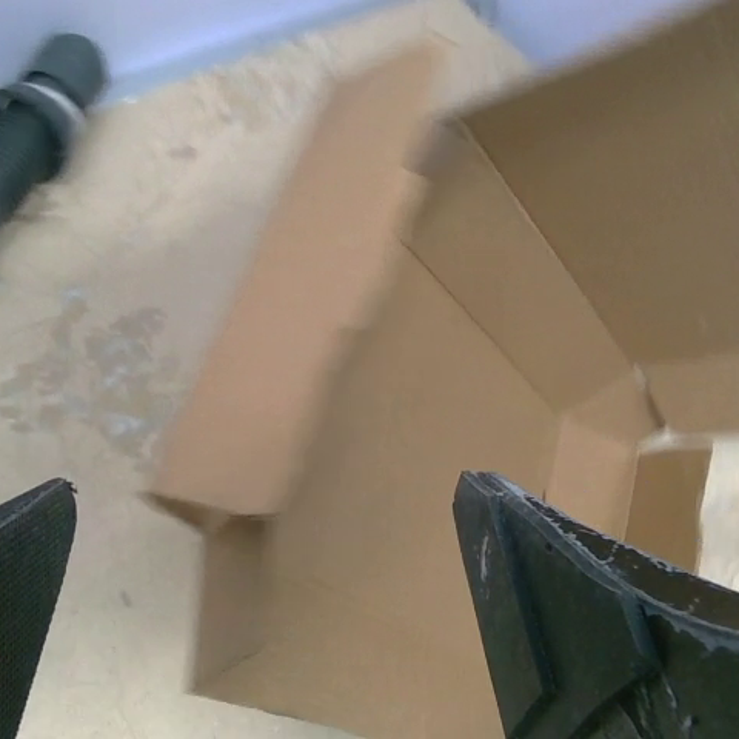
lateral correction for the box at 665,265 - right
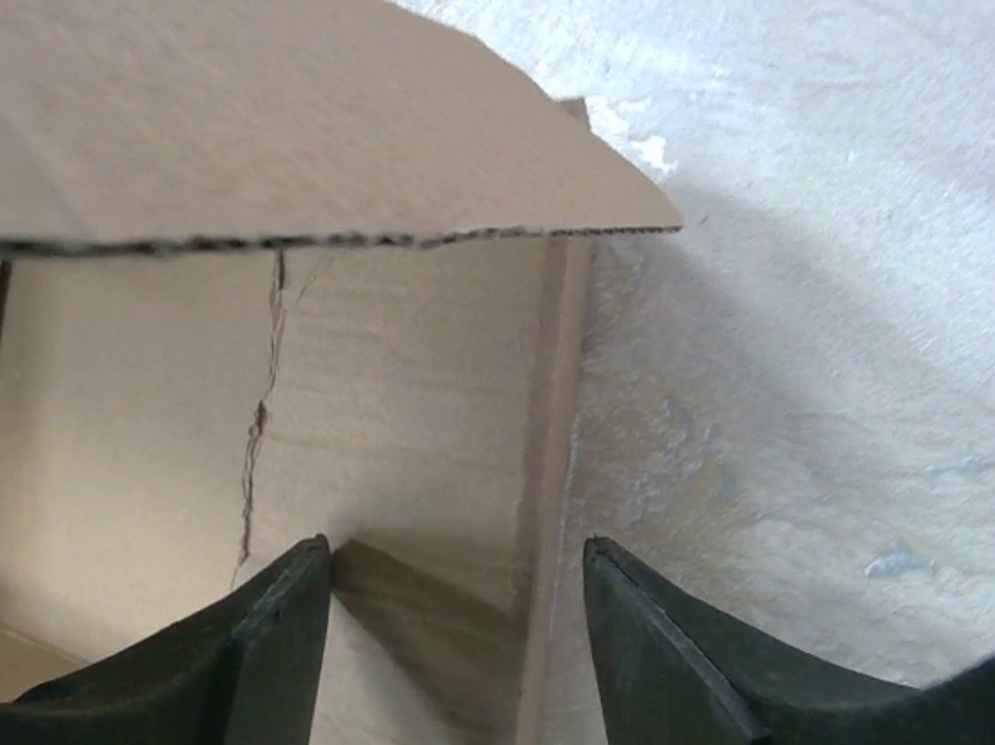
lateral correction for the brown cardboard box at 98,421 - left
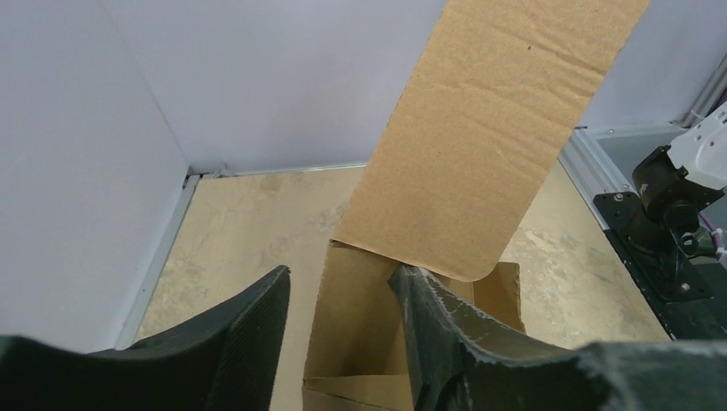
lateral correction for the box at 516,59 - right
